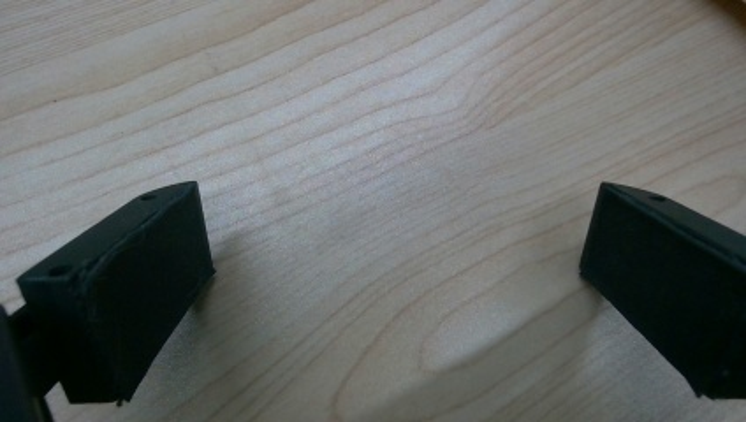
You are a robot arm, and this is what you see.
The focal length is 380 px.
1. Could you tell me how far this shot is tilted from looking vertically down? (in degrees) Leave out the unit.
21
